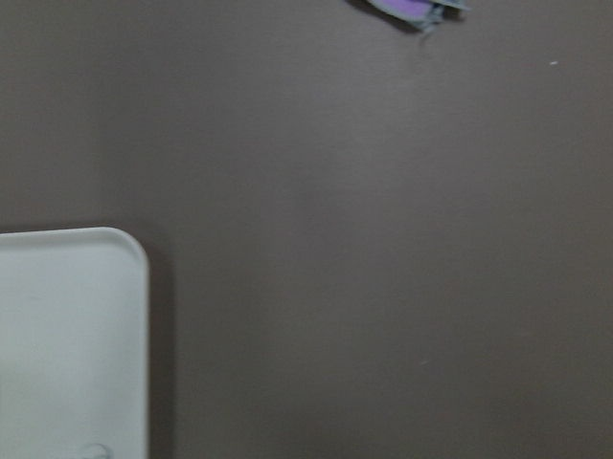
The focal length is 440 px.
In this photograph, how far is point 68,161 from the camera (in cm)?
34.5

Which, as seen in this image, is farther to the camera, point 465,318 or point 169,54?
point 169,54

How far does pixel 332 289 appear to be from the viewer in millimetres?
332

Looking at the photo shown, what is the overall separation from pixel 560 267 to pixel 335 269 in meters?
0.17

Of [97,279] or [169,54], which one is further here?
[169,54]

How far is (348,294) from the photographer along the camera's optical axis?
332 millimetres

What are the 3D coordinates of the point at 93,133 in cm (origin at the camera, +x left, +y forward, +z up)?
(16.8, 34.8, 7.4)

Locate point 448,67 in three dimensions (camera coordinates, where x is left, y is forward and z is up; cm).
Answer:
(-11.3, 35.3, 12.9)

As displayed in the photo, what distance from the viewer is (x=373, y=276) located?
0.33 m

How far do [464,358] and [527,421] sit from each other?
0.06 metres

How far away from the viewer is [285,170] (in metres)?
0.34

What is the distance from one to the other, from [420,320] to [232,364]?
0.14m

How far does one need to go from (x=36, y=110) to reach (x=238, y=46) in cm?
16.7

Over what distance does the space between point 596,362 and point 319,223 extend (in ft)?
0.75

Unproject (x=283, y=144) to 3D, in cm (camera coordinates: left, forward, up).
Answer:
(1.9, 34.6, 6.5)

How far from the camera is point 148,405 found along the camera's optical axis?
1.055 ft

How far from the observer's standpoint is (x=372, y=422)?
0.32 metres

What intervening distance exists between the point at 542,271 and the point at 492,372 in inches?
3.33

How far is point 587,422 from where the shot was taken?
1.046ft

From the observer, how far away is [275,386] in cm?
32.4
